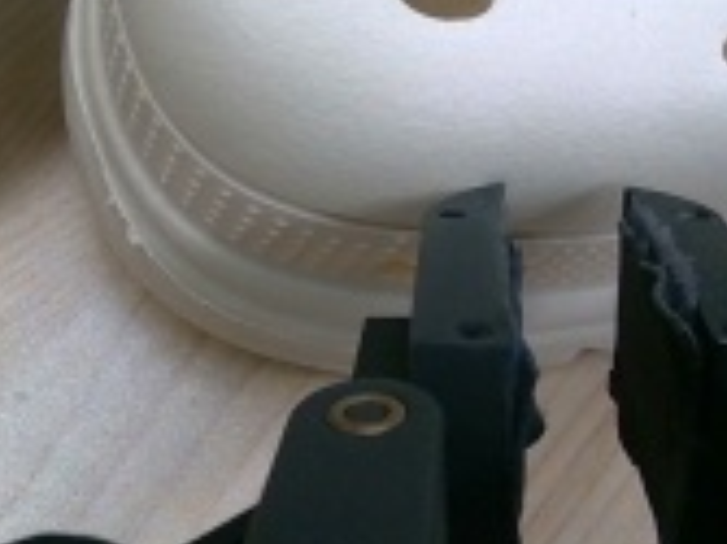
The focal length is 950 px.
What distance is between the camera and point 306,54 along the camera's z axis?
0.088m

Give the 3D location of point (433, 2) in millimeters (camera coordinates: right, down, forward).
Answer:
(7, -26, 90)

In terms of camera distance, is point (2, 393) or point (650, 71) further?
point (2, 393)

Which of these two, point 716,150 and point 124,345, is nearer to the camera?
point 716,150

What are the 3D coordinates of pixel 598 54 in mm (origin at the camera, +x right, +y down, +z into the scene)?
(23, -21, 90)

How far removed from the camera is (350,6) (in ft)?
0.285

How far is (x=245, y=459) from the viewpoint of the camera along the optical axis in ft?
0.468

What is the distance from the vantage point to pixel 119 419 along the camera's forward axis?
0.142 meters

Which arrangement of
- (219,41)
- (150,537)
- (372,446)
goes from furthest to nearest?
(150,537), (219,41), (372,446)

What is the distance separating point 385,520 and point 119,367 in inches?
3.54

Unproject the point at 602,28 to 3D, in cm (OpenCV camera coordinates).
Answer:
(2.3, -2.4, 8.9)

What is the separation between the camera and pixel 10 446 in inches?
5.47

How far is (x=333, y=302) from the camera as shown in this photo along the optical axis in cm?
10.5

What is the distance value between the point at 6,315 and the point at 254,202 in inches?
2.58

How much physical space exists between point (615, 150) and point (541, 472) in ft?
0.232

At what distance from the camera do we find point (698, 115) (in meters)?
0.094

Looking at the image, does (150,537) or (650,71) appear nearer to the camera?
(650,71)

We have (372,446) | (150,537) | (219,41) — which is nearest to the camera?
(372,446)

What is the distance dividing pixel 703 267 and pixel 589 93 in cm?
2.1

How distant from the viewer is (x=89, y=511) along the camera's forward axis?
13.8 centimetres

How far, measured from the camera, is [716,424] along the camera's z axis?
0.232 ft
